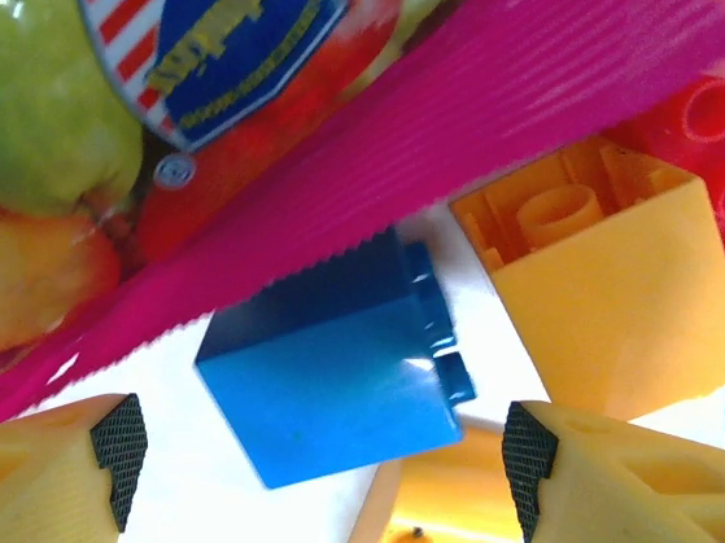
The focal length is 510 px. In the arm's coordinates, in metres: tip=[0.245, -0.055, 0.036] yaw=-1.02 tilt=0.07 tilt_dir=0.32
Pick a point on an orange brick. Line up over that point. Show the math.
Orange brick: pixel (602, 272)
Going straight down, the gripper lands at: (325, 422)
Offset right in the image ≈ 0.042 m
Offset up in the image ≈ 0.033 m
Image right, in the arm's axes = (cos(yaw), sin(yaw)) = (cos(-1.02), sin(-1.02)) = (0.523, -0.852)
Image up, in the arm's axes = (-sin(yaw), cos(yaw)) = (0.852, 0.523)
Move = offset right × image right + offset up × image up = 0.042 × (0.523, -0.852) + 0.033 × (0.852, 0.523) = (0.050, -0.019) m
Goal = tip + move = (0.245, -0.055) + (0.050, -0.019) = (0.295, -0.074) m
Length of the move = √(0.050² + (-0.019)²) = 0.053 m
Lined up to begin with (within 0.02 m)? 0.053 ≥ 0.02, so no
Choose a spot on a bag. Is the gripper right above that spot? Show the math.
Bag: pixel (305, 115)
Going straight down, the gripper lands at: (325, 422)
Offset right in the image ≈ -0.003 m
Offset up in the image ≈ 0.056 m
Image right, in the arm's axes = (cos(yaw), sin(yaw)) = (cos(-1.02), sin(-1.02)) = (0.523, -0.852)
Image up, in the arm's axes = (-sin(yaw), cos(yaw)) = (0.852, 0.523)
Move = offset right × image right + offset up × image up = -0.003 × (0.523, -0.852) + 0.056 × (0.852, 0.523) = (0.046, 0.032) m
Goal = tip + move = (0.245, -0.055) + (0.046, 0.032) = (0.291, -0.023) m
Length of the move = √(0.046² + 0.032²) = 0.056 m
Lined up (within 0.02 m)? 0.056 ≥ 0.02, so no
